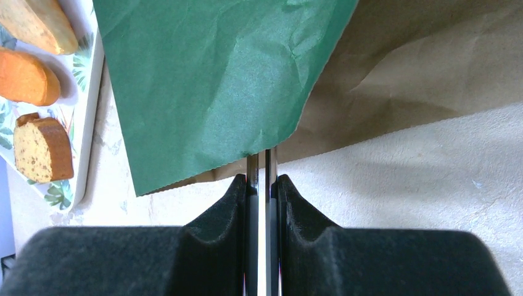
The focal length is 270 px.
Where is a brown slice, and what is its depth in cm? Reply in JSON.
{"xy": [42, 148], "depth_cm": 34.0}
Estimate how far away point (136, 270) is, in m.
0.031
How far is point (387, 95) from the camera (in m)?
0.171
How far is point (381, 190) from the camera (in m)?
0.179
